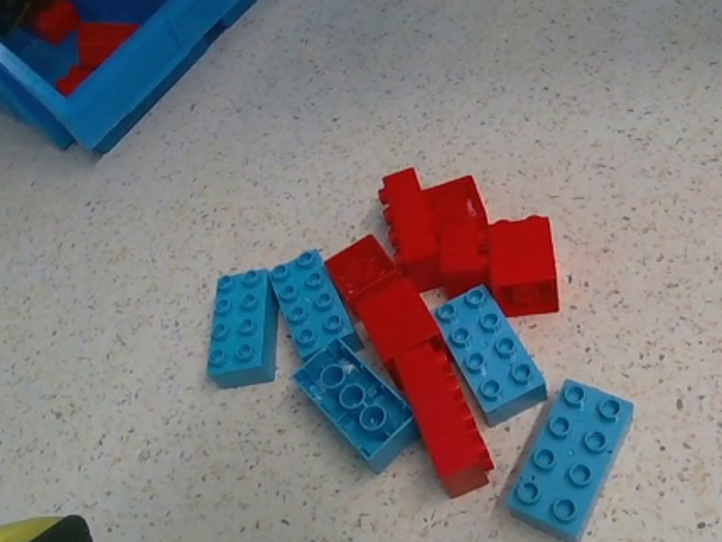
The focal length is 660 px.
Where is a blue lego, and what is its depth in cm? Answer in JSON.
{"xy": [574, 449], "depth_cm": 28.0}
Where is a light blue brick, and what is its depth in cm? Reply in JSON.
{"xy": [316, 314], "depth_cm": 35.1}
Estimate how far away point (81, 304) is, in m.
0.43
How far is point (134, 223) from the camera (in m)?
0.46
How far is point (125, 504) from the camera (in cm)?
34.2
